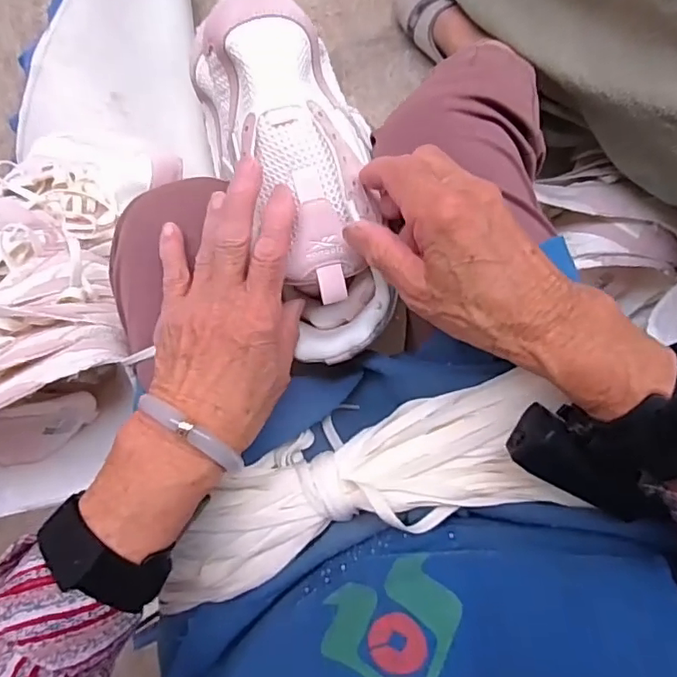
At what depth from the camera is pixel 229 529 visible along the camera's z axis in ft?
1.150

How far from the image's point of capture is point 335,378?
394 millimetres

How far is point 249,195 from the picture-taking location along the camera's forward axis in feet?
1.006

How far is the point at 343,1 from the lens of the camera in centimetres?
73.6

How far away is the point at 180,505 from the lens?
0.282 m

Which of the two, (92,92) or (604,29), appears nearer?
(604,29)

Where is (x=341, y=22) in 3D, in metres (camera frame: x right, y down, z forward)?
(0.004, -0.438, 0.737)

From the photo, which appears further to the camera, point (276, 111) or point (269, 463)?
point (269, 463)

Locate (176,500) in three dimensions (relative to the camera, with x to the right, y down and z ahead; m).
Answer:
(-0.080, 0.078, 0.280)

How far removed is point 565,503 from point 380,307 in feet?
0.505

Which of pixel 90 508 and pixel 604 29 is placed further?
pixel 604 29

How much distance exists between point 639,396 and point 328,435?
200 millimetres

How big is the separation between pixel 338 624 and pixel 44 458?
29.7 centimetres

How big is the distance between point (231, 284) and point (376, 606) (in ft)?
0.570

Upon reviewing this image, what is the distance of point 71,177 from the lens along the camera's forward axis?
564 mm

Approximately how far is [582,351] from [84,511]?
0.247m

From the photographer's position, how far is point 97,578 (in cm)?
26.3

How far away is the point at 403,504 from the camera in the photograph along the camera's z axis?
33.4 centimetres

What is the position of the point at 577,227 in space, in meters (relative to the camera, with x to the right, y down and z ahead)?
(0.254, -0.120, 0.594)

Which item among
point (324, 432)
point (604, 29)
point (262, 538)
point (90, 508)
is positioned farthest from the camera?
point (604, 29)

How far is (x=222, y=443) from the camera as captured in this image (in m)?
0.290

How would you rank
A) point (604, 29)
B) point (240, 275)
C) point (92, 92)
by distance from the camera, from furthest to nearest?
point (92, 92) → point (604, 29) → point (240, 275)

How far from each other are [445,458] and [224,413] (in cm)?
13.6
